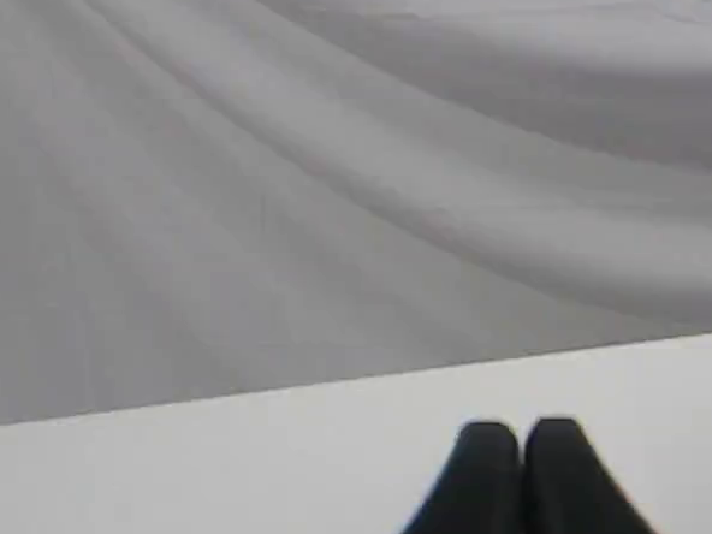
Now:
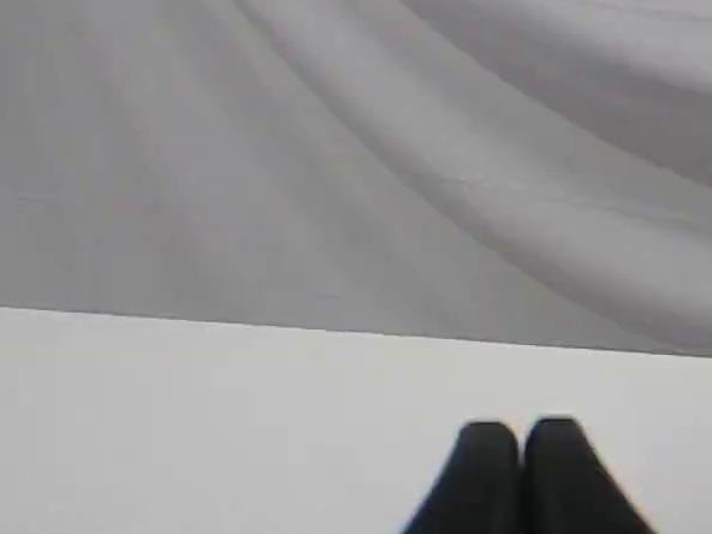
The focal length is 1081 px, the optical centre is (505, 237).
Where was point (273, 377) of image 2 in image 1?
[276, 442]
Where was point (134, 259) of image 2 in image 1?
[131, 349]
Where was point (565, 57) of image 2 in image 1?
[512, 67]
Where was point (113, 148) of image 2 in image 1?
[89, 245]
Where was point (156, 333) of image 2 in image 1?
[155, 422]
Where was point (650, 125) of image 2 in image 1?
[607, 117]
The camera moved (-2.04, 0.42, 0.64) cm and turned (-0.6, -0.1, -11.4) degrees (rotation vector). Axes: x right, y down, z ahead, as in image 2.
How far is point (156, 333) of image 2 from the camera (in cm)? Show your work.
Same point in image 1: (155, 422)
Lens distortion: small
With the camera's turn undone = (155, 422) rotated by (0.6, 0.1, 11.4) degrees = (129, 338)
Disparity in x = 129 - 156 = -27 px
Pixels from centre = 129 - 505 = -376 px
Depth = (focal length × move right - pixels from centre × move ahead) / disparity = (1081 × (-2.04) - (-376) × 0.64) / (-27) = (-2205.24 - (-240.64)) / (-27) = -1964.6 / (-27) = 72.8 cm
